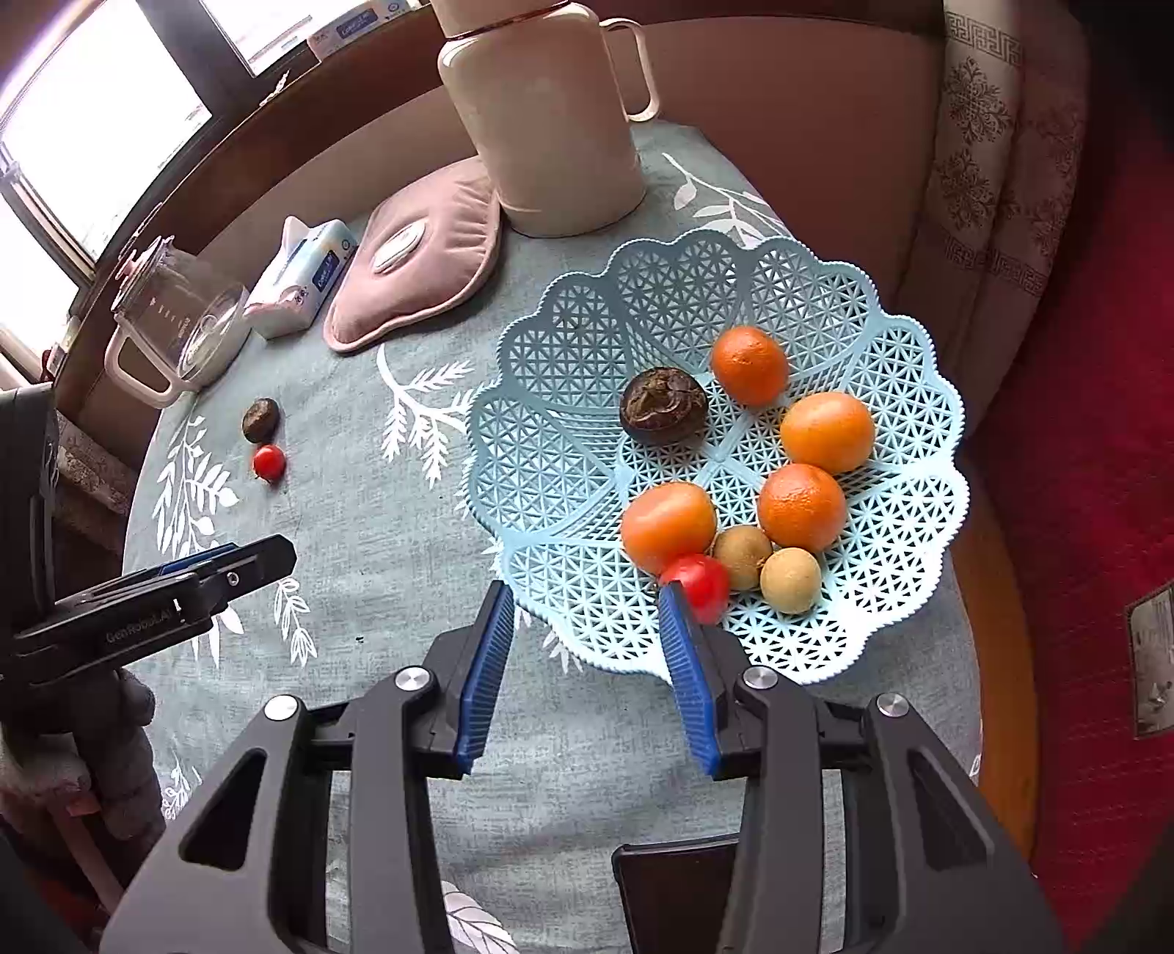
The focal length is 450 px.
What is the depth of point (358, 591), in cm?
24.1
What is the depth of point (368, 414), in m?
0.295
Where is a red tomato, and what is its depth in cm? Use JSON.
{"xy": [703, 577], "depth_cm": 16.2}
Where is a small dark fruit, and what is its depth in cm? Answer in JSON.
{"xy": [263, 415], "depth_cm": 31.4}
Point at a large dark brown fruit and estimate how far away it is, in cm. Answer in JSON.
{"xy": [662, 405], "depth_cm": 20.6}
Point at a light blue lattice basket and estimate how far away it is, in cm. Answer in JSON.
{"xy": [556, 468], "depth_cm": 21.8}
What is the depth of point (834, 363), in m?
0.199
